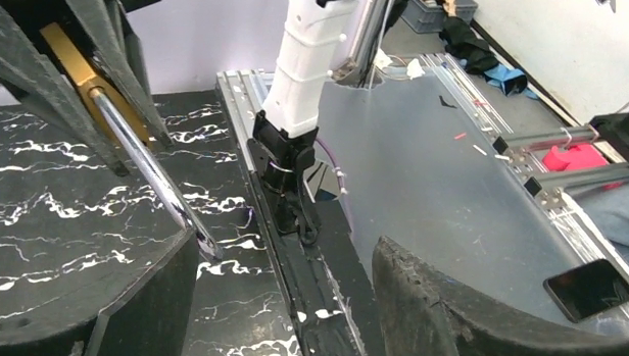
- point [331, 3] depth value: 18in.
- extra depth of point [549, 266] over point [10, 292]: 9in.
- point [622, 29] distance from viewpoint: 84in.
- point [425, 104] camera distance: 38in.
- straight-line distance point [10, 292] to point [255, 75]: 23in.
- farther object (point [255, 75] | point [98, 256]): Point [255, 75].
